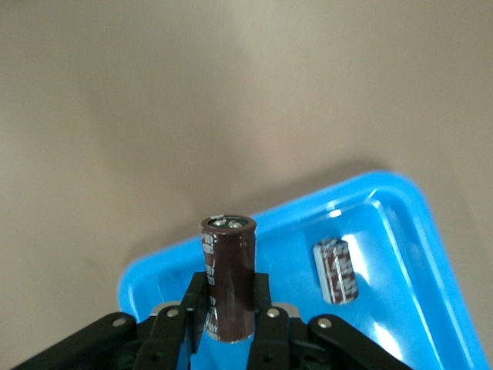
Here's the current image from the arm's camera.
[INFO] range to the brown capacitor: 14.6 cm
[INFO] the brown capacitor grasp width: 2.3 cm
